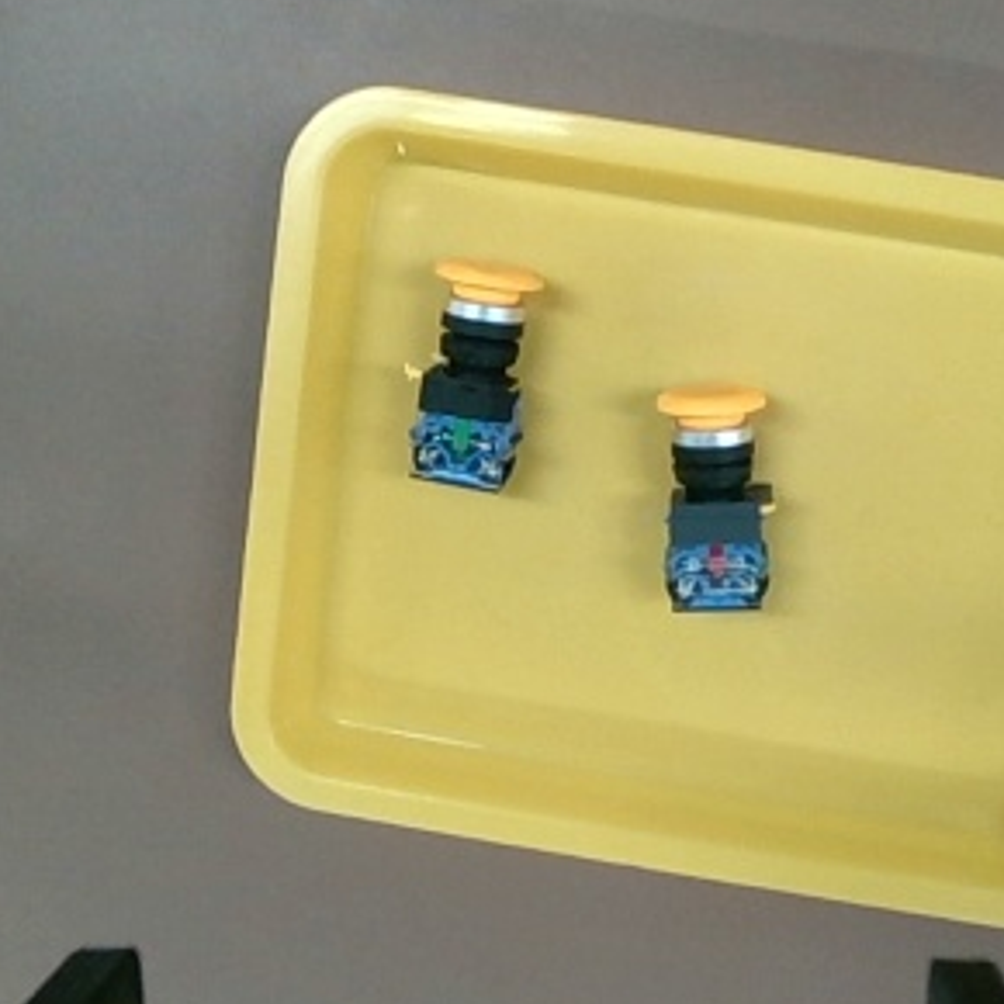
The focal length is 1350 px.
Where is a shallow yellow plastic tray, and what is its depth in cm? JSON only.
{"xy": [995, 361], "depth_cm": 48.3}
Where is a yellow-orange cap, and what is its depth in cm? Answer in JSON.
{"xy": [718, 403], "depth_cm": 46.2}
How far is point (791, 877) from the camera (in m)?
0.500
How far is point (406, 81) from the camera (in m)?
0.479
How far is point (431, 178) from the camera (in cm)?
48.6
